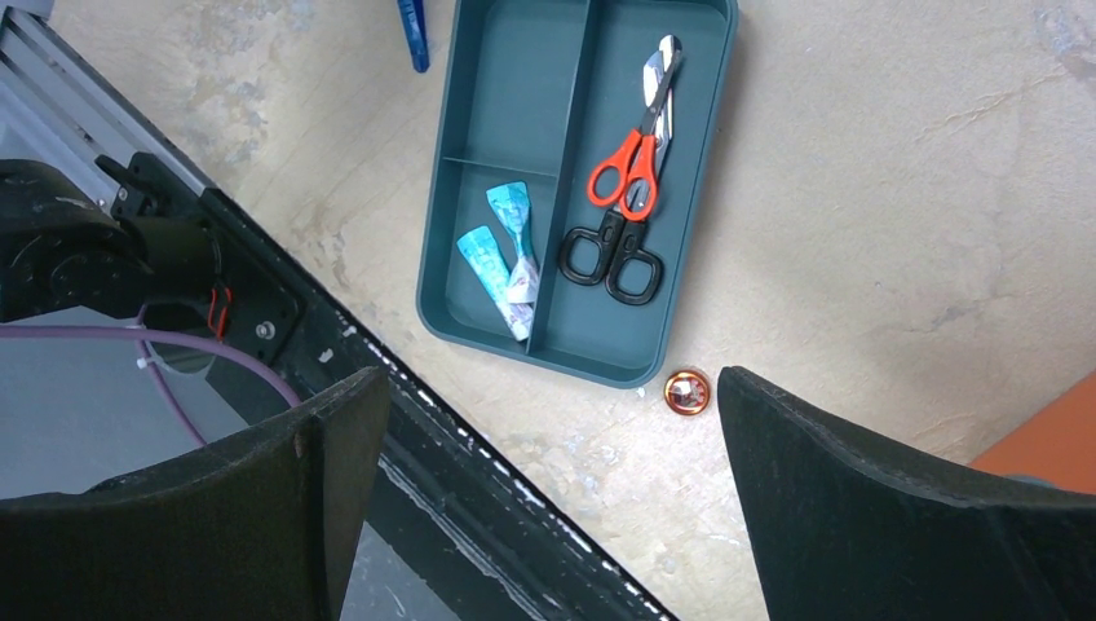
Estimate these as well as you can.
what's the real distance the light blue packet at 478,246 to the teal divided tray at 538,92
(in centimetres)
Estimated: 9.9cm.
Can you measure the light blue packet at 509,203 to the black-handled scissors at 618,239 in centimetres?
Just about 7.0cm.
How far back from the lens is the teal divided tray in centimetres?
33.4cm from the camera.
